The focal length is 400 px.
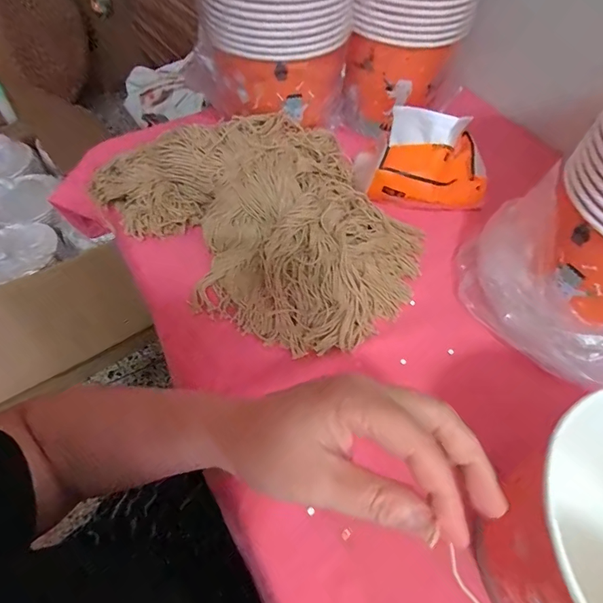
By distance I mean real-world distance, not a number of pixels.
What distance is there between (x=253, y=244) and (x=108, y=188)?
0.611ft

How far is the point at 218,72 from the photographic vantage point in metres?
0.467

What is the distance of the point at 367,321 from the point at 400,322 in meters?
0.042

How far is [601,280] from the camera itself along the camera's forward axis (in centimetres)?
32.5

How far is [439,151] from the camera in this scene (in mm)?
435

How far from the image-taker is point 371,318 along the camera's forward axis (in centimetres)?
38.1

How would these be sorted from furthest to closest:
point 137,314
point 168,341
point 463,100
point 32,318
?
point 137,314
point 32,318
point 463,100
point 168,341

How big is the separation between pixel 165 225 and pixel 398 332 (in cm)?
27.6

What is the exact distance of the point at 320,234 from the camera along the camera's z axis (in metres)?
0.375

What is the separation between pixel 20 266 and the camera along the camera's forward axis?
76.5 cm

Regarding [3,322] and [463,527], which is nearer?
[463,527]

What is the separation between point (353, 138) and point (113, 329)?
2.380 ft

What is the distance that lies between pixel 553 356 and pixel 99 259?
811 mm

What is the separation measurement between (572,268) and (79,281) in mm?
860

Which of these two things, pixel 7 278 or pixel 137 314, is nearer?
pixel 7 278

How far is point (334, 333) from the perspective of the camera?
373 millimetres

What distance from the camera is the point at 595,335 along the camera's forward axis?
1.084ft

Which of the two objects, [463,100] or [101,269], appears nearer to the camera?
[463,100]

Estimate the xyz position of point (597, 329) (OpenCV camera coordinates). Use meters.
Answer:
(0.246, 0.023, 0.330)

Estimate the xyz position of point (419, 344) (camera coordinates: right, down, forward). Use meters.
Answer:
(0.116, 0.042, 0.389)

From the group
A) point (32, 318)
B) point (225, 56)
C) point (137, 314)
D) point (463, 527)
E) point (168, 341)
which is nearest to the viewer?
point (463, 527)

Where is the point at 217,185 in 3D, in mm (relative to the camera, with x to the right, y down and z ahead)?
(-87, -120, 411)

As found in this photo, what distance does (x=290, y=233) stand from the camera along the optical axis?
371 mm
